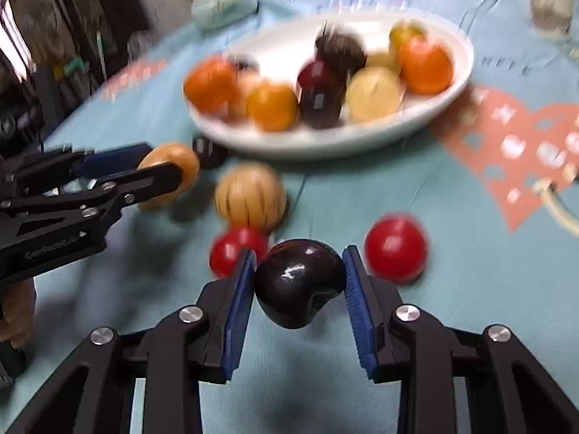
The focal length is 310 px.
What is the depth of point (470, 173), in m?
0.170
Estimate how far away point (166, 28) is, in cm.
146.8
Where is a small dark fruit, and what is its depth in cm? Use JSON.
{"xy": [207, 150], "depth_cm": 22.9}
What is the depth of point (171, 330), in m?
0.065
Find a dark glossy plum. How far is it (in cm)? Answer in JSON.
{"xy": [298, 281], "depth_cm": 10.4}
